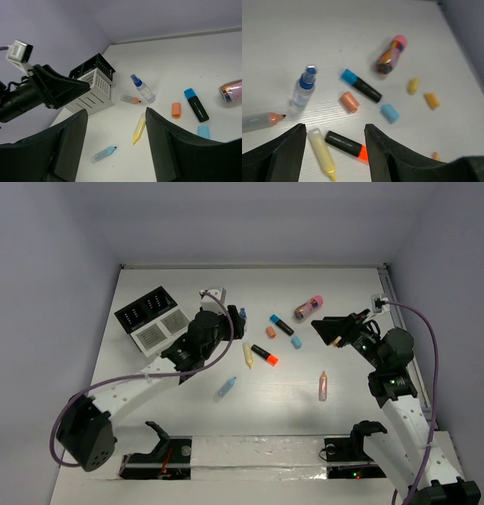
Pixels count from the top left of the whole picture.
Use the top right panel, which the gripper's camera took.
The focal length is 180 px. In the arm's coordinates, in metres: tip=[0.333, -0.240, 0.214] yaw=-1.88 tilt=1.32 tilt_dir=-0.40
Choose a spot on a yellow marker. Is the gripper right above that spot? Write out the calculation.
Yellow marker: pixel (322, 153)
Where the gripper would land: (301, 159)
Error right in the picture ≈ 0.037 m
Error up in the picture ≈ 0.011 m
Picture right, in the arm's axes = (cos(yaw), sin(yaw)) = (cos(-1.88), sin(-1.88)) = (-0.304, -0.953)
Picture up, in the arm's axes = (-sin(yaw), cos(yaw)) = (0.953, -0.304)
Move = error right * picture right + error up * picture up = 0.037 * (-0.304, -0.953) + 0.011 * (0.953, -0.304) = (-0.001, -0.039) m
Target = tip + move = (0.333, -0.240) + (-0.001, -0.039) = (0.332, -0.279) m
Distance to move = sqrt((-0.001)^2 + (-0.039)^2) = 0.039 m
Lined up (within 0.02 m)? 0.039 >= 0.02, so no
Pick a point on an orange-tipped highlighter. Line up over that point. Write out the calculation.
Orange-tipped highlighter: pixel (347, 145)
Where the gripper would land: (301, 159)
Error right in the picture ≈ 0.084 m
Error up in the picture ≈ 0.027 m
Picture right, in the arm's axes = (cos(yaw), sin(yaw)) = (cos(-1.88), sin(-1.88)) = (-0.304, -0.953)
Picture up, in the arm's axes = (-sin(yaw), cos(yaw)) = (0.953, -0.304)
Move = error right * picture right + error up * picture up = 0.084 * (-0.304, -0.953) + 0.027 * (0.953, -0.304) = (0.000, -0.088) m
Target = tip + move = (0.333, -0.240) + (0.000, -0.088) = (0.333, -0.328) m
Distance to move = sqrt(0.000^2 + (-0.088)^2) = 0.088 m
Already lined up (within 0.02 m)? 0.088 >= 0.02, so no
